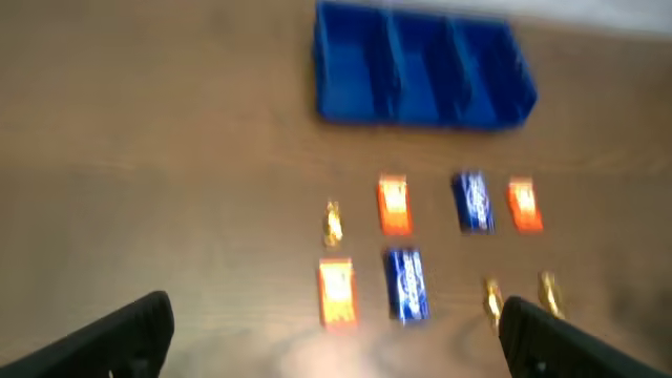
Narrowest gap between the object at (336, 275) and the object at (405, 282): 1.5in
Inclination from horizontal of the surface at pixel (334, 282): 0°
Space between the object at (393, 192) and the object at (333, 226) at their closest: 2.1in
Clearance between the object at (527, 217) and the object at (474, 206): 1.6in
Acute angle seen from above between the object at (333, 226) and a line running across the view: 89°
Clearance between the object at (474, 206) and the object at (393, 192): 2.5in
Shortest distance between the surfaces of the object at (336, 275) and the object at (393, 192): 2.3in
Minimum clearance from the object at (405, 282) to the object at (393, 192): 1.0in
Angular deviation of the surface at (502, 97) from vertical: 0°
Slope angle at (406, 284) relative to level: 8°
